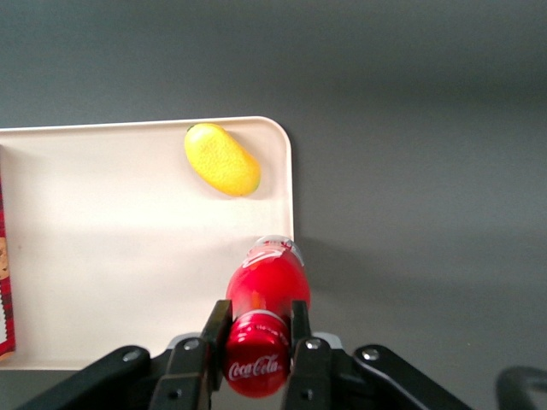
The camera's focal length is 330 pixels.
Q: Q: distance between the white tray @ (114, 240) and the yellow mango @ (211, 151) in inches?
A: approximately 6.3 inches
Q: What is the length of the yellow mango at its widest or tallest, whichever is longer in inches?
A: approximately 3.3 inches
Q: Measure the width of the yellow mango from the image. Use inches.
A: approximately 1.8 inches
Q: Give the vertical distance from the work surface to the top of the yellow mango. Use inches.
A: approximately 1.8 inches
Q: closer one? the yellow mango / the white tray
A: the yellow mango
